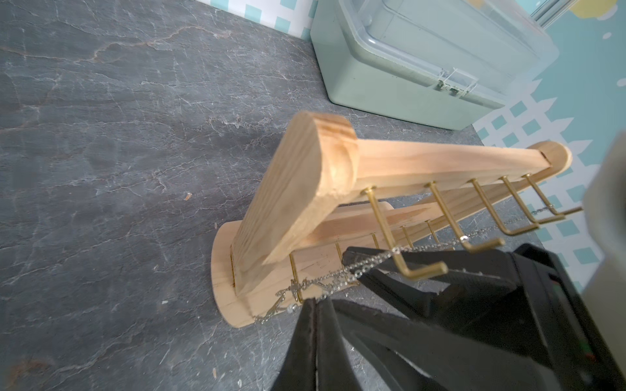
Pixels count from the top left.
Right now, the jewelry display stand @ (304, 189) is 6.0 centimeters from the gripper tips.
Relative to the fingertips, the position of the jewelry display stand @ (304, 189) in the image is higher.
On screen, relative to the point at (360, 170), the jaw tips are lower.
